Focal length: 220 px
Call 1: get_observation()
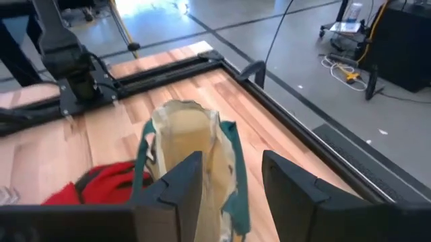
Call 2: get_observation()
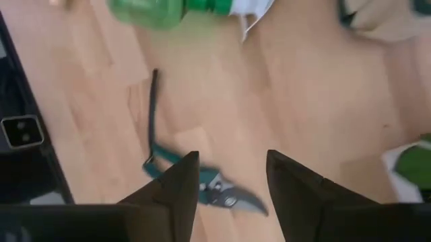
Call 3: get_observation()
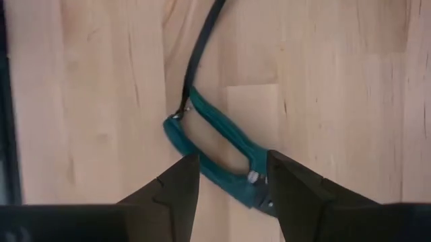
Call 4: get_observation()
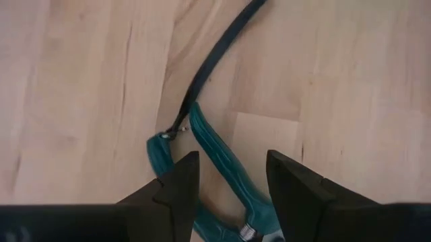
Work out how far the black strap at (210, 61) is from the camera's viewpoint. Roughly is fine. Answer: ~142 mm
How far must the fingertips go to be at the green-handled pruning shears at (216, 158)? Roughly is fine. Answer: ~26 mm
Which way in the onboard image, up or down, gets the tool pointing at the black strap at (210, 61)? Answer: up
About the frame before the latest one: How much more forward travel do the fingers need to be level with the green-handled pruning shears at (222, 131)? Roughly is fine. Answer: ~63 mm
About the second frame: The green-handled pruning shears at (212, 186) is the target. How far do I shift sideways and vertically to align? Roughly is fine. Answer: left by 12 mm, then down by 112 mm
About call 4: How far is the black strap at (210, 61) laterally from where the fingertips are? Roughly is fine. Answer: left by 13 mm
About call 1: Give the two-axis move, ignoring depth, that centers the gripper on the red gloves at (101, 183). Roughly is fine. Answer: left by 181 mm, then down by 147 mm
